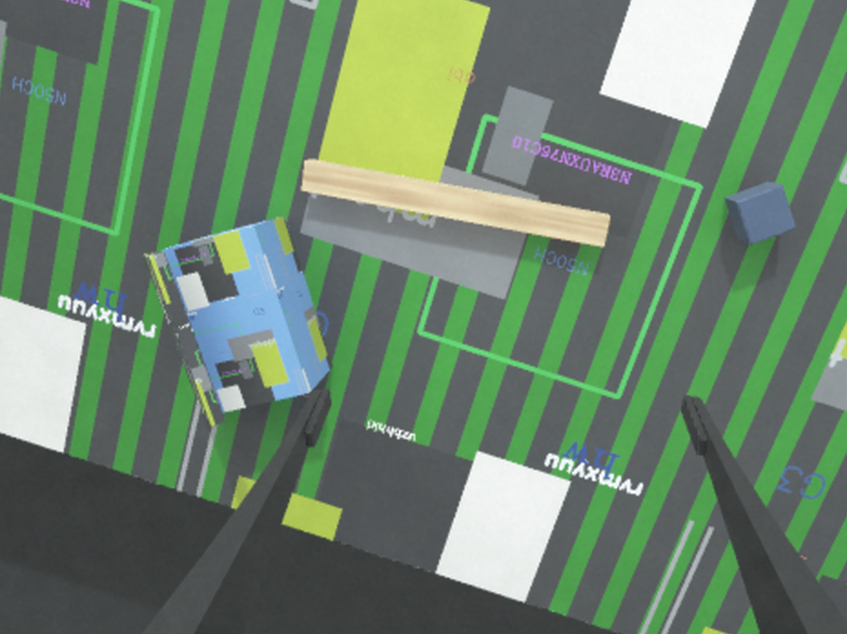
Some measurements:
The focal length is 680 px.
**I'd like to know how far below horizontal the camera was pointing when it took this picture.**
Around 72 deg.

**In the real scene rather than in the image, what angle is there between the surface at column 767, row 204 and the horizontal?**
Around 0 deg.

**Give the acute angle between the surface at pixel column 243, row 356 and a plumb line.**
Around 90 deg.

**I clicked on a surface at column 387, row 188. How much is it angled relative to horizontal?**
Around 0 deg.

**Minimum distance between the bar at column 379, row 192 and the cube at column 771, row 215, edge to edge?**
Around 6.3 cm.

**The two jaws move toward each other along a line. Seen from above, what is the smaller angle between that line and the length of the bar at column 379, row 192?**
Around 10 deg.

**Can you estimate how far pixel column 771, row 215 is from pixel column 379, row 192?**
Around 20.5 cm.

